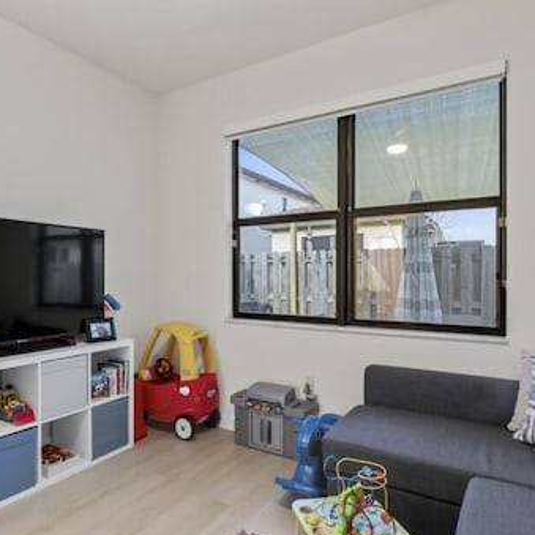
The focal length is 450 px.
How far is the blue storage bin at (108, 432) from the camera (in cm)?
297.1
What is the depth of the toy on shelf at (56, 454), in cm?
280.6
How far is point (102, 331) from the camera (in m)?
3.027
